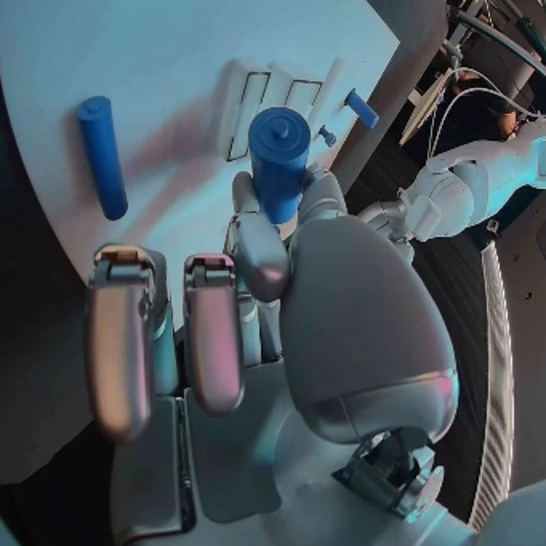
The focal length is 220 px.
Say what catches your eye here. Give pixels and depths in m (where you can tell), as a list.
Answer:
- blue peg [279, 157]
- loose blue cylinder [103, 154]: 0.070 m

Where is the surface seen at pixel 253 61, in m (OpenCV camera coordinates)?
(-0.014, -0.101, 0.104)

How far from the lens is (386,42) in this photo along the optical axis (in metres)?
0.179

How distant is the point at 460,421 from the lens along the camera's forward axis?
994 millimetres

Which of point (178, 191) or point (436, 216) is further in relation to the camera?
point (436, 216)

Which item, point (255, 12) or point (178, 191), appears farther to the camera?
point (178, 191)

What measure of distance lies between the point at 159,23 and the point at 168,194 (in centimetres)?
9.0

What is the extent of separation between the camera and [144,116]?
85mm

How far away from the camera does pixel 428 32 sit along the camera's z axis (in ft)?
0.769

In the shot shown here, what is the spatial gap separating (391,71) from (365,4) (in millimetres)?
198

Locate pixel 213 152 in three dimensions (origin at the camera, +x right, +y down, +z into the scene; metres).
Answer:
(-0.043, -0.067, 0.141)

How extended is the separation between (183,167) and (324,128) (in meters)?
0.165

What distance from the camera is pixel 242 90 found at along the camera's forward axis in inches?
4.07

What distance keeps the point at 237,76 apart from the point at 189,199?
0.275ft

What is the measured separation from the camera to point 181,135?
11.0 centimetres

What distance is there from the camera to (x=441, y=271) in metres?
1.499

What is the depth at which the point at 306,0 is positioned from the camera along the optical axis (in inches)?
3.48

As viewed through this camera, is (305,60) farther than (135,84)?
Yes
